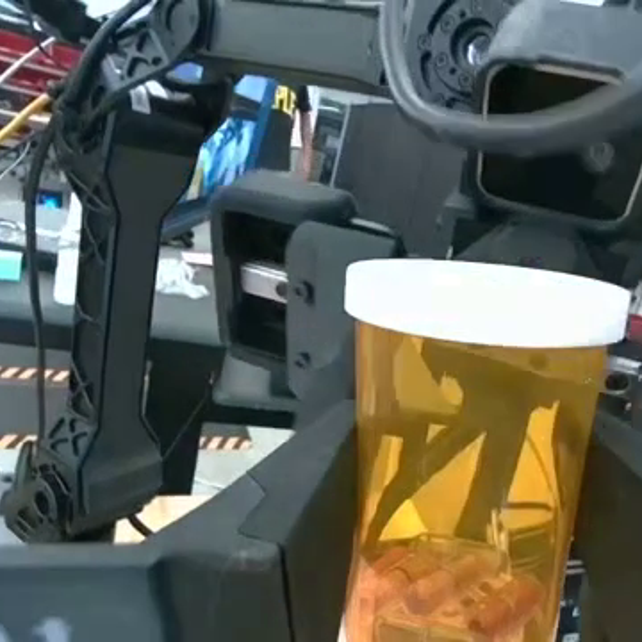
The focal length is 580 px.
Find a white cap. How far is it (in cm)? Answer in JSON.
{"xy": [484, 304], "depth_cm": 7.4}
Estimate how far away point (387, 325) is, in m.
0.078
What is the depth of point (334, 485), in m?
0.080
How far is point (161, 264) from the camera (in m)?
0.914
